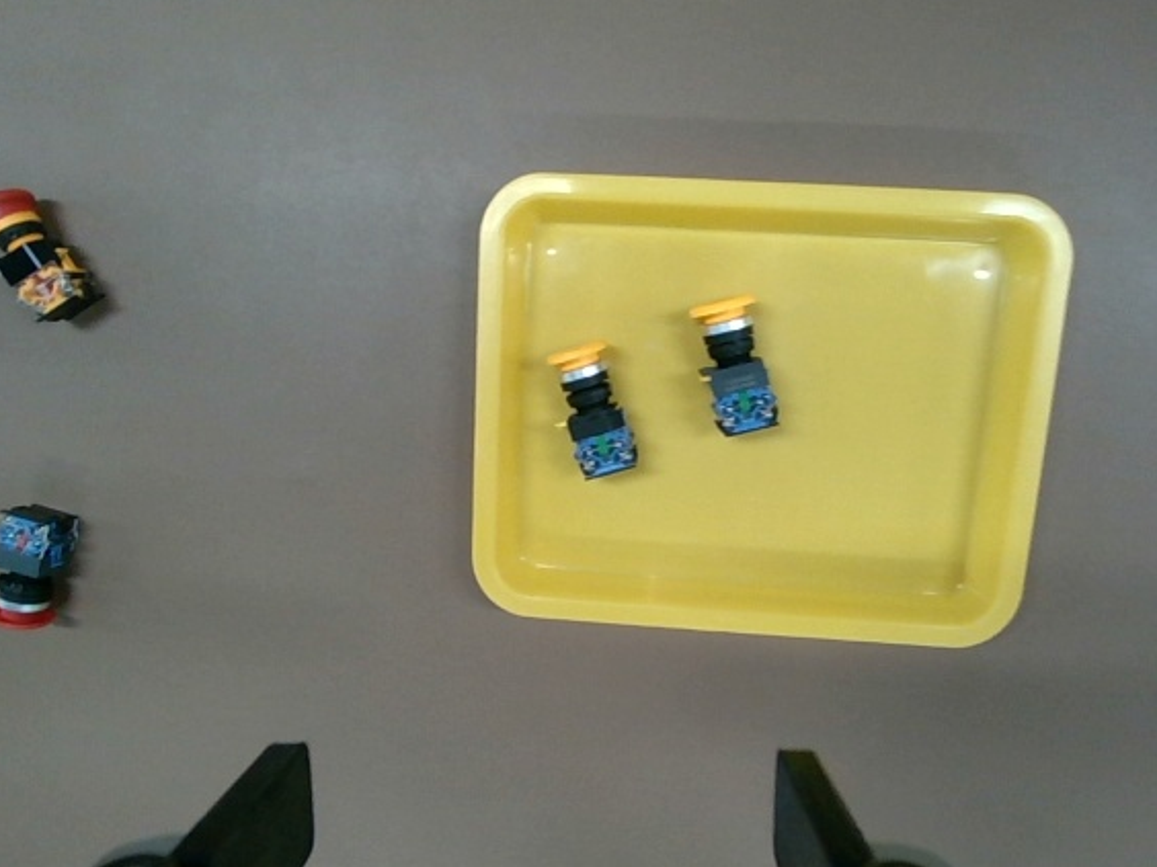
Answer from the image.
width check, the yellow tray at pixel <870, 519> vs 53 cm: is it wider
Format: JSON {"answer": false}
What's the z-distance of the yellow tray at pixel <870, 519> from the camera in centimeters? Format: JSON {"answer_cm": 49.8}
